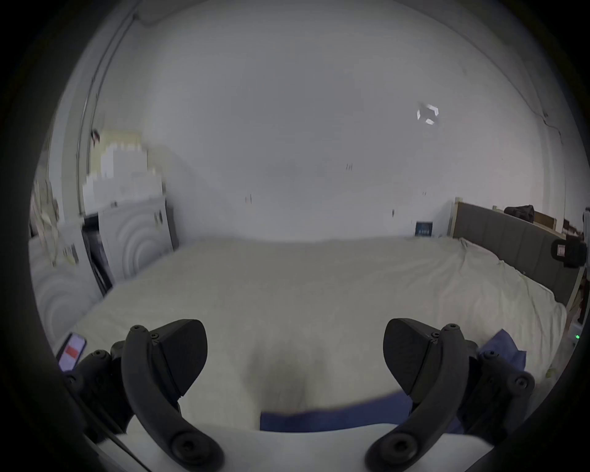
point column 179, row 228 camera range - 114.9 centimetres
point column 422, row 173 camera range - 98.8 centimetres
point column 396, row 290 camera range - 53.2 centimetres
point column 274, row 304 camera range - 50.4 centimetres
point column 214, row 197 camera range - 107.8 centimetres
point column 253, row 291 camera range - 56.3 centimetres
